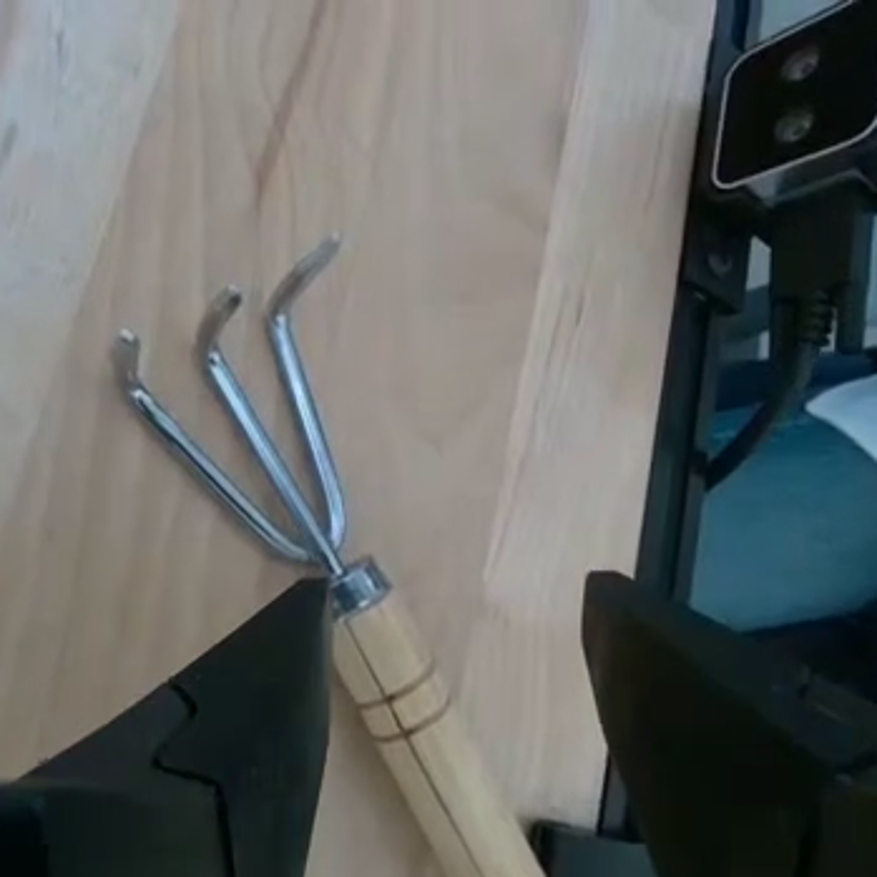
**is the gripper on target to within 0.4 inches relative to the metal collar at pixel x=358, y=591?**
No.

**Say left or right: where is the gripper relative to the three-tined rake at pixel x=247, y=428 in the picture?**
Right.

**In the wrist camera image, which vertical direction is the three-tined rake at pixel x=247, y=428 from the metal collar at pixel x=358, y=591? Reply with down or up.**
Up.

